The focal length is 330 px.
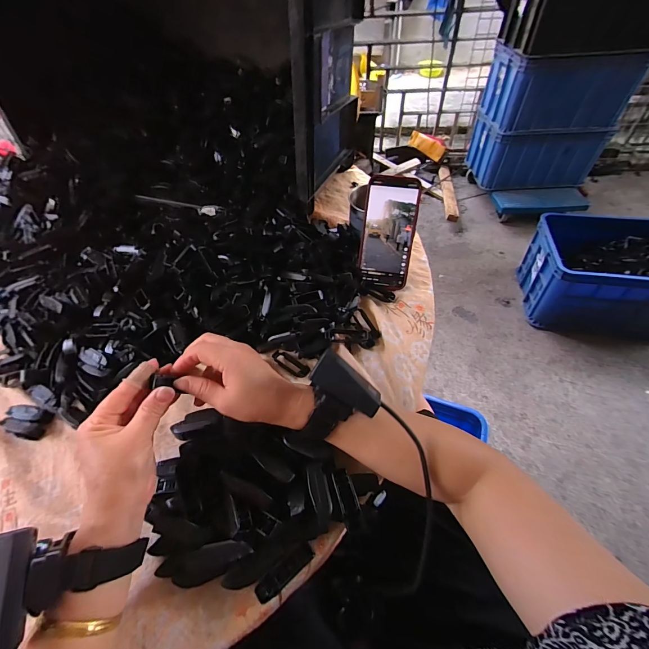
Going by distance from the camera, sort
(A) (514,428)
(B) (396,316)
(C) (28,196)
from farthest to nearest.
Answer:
(A) (514,428) > (C) (28,196) > (B) (396,316)

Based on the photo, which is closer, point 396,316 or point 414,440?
point 414,440

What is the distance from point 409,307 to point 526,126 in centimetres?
186.7

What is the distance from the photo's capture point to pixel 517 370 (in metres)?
1.433

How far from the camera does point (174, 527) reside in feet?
0.999

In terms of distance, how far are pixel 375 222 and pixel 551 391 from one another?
1.304 m

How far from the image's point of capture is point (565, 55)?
4.789ft

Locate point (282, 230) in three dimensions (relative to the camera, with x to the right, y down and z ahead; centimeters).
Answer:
(-6.5, -14.3, 51.0)

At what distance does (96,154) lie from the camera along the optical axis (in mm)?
644

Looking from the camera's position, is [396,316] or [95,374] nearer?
[95,374]

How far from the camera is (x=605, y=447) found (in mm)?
1205

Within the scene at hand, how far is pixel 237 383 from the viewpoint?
12.31 inches

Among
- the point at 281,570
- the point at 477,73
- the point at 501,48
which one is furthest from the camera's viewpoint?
the point at 477,73

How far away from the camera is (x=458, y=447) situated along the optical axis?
0.328 meters

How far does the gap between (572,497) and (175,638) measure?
1.253 m

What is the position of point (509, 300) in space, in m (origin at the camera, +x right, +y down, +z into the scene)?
(0.933, -0.120, 1.678)

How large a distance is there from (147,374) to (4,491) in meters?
0.214

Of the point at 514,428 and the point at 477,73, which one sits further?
the point at 477,73

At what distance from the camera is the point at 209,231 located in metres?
0.499

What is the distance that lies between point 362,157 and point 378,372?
2125mm

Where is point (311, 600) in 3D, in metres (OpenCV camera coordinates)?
(-0.018, 0.368, 0.444)

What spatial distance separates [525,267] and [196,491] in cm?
186.0

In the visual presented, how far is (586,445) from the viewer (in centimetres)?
122.4
